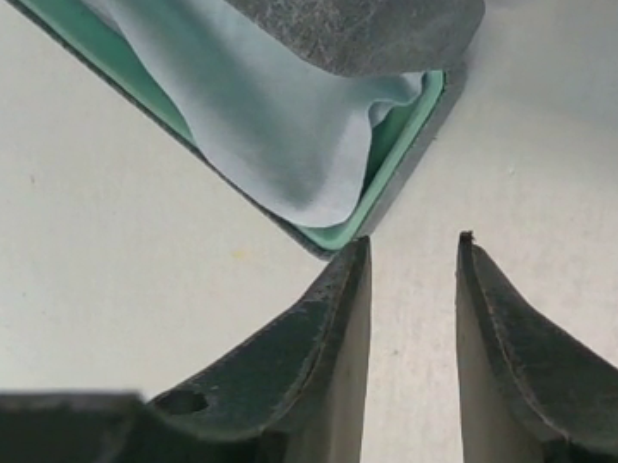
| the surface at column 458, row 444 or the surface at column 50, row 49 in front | surface at column 458, row 444 |
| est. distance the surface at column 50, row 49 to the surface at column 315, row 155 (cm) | 11 |
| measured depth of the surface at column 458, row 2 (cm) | 17 |
